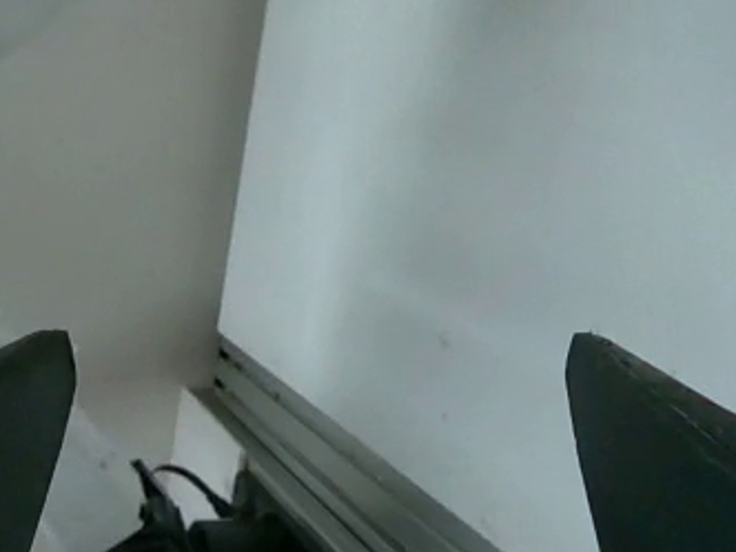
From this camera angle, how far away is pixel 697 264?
0.328m

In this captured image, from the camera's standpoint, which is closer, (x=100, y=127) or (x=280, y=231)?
(x=280, y=231)

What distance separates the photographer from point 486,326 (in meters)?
0.446

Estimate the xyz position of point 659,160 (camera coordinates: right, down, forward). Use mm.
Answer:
(117, -46, 350)

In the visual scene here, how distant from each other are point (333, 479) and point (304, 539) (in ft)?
0.143

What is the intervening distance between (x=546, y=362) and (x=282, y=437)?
336mm

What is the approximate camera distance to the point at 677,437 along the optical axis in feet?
0.330

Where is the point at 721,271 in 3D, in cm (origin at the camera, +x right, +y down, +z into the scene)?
(12.8, -0.2, 31.8)

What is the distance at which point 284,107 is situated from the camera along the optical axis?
0.730 metres

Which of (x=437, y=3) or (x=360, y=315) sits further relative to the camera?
(x=360, y=315)

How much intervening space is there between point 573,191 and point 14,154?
577 millimetres

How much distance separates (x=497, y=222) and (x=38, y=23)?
0.244m

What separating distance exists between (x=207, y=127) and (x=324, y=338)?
330 mm

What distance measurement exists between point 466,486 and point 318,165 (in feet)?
0.972

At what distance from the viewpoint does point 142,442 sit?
2.890 feet

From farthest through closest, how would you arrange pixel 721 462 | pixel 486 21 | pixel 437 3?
pixel 437 3 > pixel 486 21 > pixel 721 462

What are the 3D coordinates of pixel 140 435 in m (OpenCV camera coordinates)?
(-0.229, 0.160, 0.879)

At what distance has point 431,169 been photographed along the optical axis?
0.508m

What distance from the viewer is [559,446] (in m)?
0.389

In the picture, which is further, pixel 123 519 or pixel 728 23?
pixel 123 519

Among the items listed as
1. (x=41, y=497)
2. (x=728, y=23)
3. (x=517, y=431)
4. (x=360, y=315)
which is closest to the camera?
(x=41, y=497)

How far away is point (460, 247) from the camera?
47.4cm

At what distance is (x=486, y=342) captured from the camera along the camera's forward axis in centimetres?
44.5
